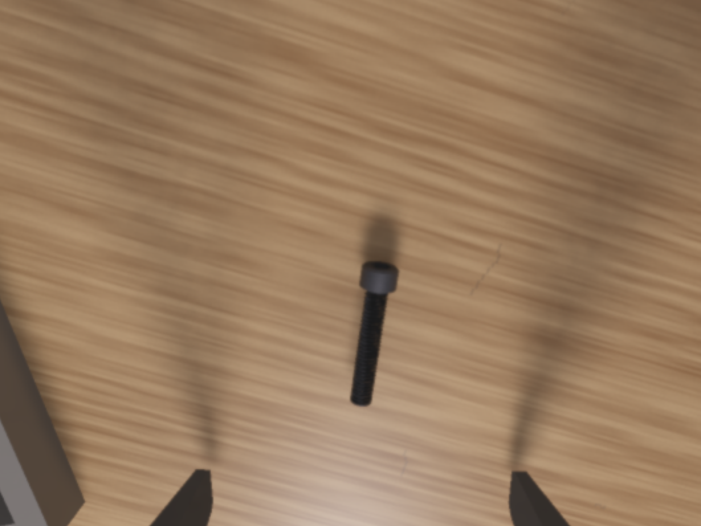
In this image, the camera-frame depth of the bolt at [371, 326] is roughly 104 millimetres.
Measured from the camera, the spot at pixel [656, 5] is 90 millimetres away.
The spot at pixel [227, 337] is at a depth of 112 millimetres.
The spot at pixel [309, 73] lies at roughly 96 millimetres from the camera.
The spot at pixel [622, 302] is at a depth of 107 millimetres.
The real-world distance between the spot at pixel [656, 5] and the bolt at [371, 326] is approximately 81 millimetres.
